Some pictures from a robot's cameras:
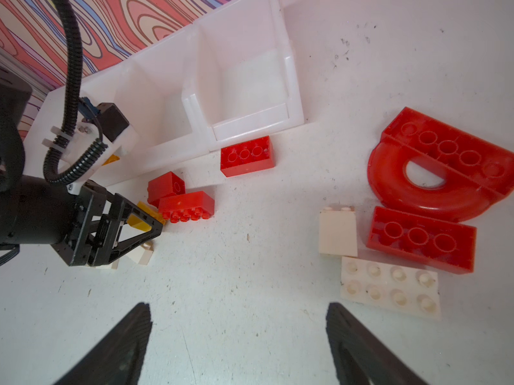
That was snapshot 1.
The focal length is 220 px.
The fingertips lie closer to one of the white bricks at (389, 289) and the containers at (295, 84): the white bricks.
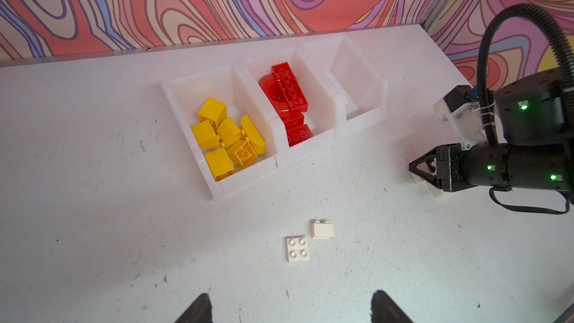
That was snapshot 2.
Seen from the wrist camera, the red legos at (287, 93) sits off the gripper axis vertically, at five centimetres up.
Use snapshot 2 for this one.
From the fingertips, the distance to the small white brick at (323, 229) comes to twenty-five centimetres.
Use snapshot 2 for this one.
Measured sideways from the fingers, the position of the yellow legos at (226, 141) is ten centimetres to the left.
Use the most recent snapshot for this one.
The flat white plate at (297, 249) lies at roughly thirty-three centimetres from the camera.
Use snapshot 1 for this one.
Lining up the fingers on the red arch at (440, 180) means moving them nineteen centimetres to the right and one centimetre up.
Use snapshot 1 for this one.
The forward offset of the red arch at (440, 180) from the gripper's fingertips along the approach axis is twelve centimetres.
